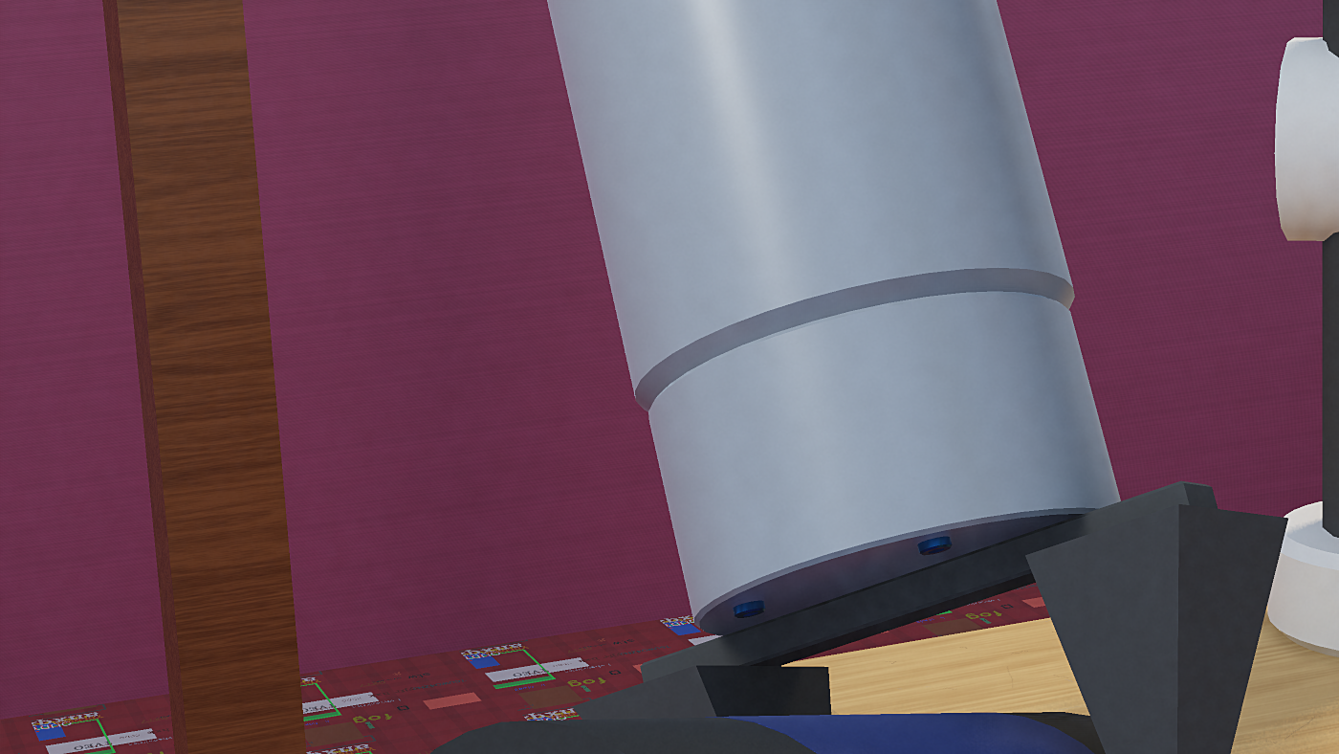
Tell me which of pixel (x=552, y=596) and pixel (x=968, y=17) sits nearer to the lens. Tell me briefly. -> Pixel (x=968, y=17) is nearer the lens.
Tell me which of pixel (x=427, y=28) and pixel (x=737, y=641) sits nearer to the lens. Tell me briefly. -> Pixel (x=737, y=641) is nearer the lens.
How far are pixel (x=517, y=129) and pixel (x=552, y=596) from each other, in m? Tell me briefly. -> Estimated: 0.6 meters.
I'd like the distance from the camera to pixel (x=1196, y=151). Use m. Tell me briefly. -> It's roughly 3.6 meters from the lens.
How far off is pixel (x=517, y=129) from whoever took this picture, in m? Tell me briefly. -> I'd estimate 3.3 meters.
